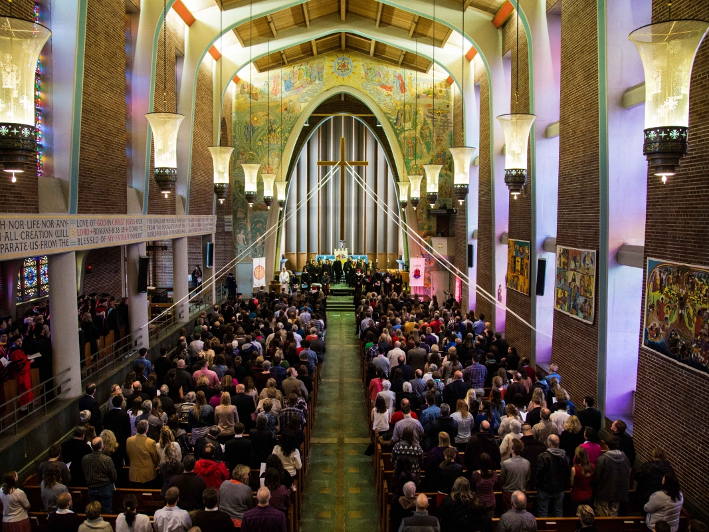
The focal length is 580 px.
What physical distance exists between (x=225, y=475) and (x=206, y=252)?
15.4 metres

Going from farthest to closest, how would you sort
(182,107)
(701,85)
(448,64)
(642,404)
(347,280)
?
(347,280) → (448,64) → (182,107) → (642,404) → (701,85)

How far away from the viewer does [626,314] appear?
972 cm

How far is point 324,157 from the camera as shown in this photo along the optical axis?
28.3 m

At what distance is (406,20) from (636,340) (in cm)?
1375

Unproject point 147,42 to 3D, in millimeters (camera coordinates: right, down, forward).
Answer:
(-5079, -5460, 13970)

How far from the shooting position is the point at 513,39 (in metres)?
15.5

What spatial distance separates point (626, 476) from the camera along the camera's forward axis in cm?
595

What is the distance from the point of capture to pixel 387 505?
22.1 feet

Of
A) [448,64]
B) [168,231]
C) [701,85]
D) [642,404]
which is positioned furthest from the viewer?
[448,64]

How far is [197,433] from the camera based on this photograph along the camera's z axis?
23.3ft

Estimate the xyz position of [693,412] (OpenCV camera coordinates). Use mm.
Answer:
(4054, 1754, 7017)

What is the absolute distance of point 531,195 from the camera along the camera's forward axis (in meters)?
13.5

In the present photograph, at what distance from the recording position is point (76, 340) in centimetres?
938

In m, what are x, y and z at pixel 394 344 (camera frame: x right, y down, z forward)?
(0.80, 1.59, 11.66)

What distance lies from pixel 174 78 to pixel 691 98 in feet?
48.8

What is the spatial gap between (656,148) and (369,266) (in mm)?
19715

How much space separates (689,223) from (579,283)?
3614 mm

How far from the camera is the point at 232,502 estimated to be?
5403 millimetres

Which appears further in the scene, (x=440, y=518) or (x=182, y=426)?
(x=182, y=426)

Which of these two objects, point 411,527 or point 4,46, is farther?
point 4,46

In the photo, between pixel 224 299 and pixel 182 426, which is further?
pixel 224 299

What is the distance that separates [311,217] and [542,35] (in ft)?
58.4
